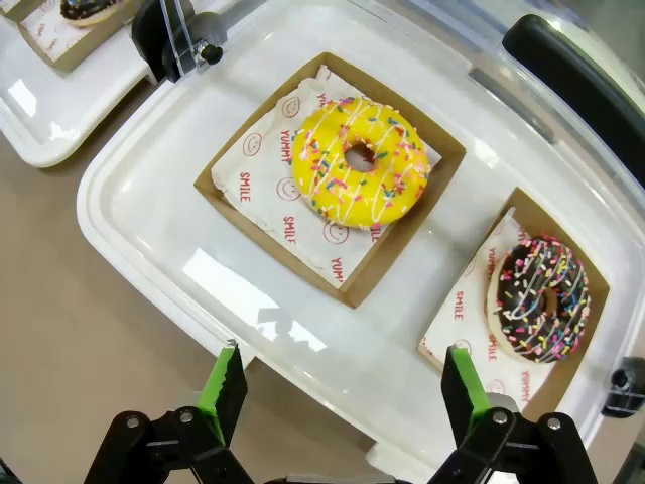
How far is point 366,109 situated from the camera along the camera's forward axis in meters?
0.23

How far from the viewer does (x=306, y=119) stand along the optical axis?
0.798ft

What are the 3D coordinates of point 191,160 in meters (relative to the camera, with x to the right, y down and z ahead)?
(-0.097, -0.066, 0.252)

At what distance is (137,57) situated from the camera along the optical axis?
26.3 cm

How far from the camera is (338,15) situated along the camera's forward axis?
29.0 centimetres

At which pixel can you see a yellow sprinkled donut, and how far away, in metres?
(360,174), 0.229 metres

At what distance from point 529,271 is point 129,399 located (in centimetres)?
30.1

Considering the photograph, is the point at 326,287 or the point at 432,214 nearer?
the point at 326,287

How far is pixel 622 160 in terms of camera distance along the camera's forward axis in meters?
0.08

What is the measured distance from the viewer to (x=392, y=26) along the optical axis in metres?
0.29

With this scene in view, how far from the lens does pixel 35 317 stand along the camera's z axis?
0.743 feet

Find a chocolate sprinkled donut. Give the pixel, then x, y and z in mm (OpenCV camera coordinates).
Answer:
(543, 296), at (159, 34, 230)

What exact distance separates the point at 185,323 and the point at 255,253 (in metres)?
0.07

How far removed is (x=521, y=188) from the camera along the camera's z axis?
0.28 metres

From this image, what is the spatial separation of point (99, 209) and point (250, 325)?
0.14 m

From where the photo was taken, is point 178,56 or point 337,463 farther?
point 337,463

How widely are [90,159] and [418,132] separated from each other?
263 mm

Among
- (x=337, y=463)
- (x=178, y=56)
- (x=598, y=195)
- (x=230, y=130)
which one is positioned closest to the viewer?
(x=178, y=56)

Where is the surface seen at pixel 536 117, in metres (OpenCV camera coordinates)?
(0.200, -0.125, 0.287)
